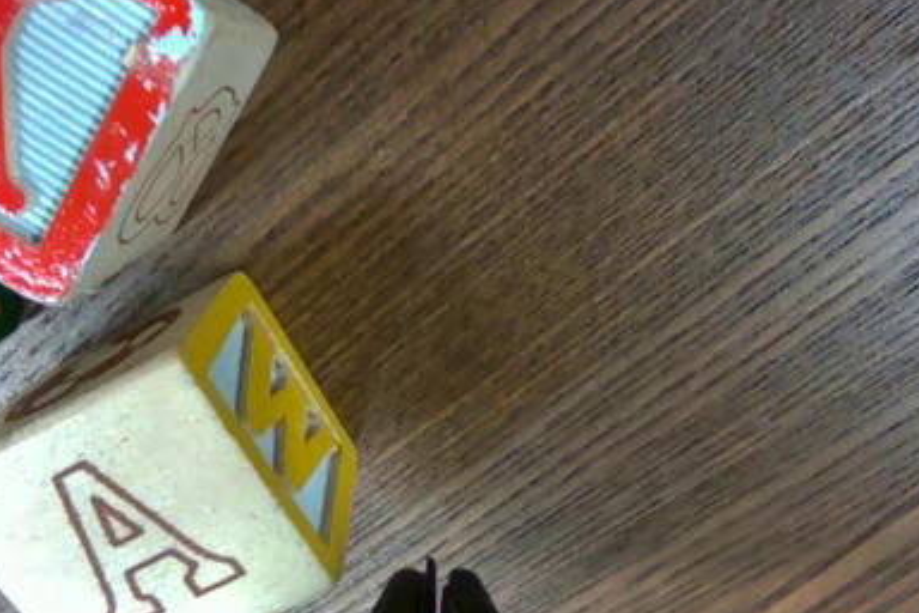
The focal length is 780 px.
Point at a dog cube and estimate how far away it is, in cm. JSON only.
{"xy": [144, 499], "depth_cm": 7.4}
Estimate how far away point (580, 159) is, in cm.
9.4
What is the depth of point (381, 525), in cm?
11.0
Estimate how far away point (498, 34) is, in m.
0.090
